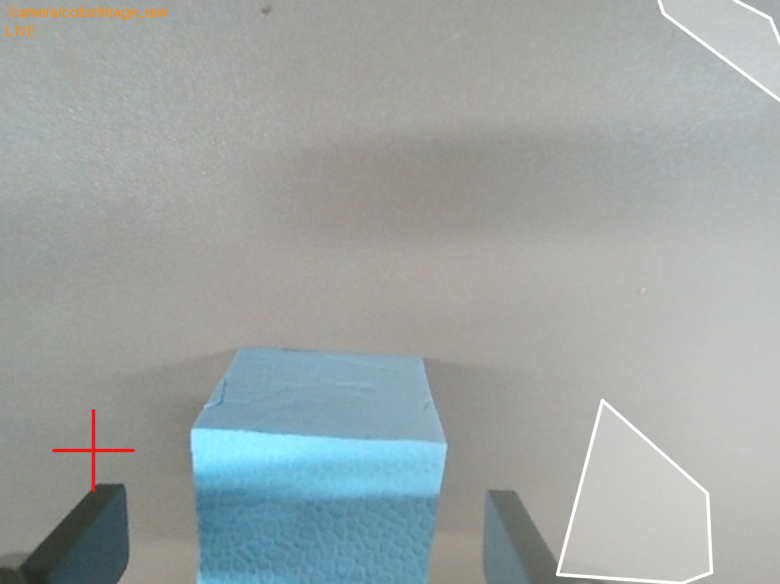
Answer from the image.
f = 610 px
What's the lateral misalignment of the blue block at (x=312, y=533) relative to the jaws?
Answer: Right 0.3 centimeters.
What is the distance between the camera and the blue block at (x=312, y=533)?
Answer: 13.8 centimeters.
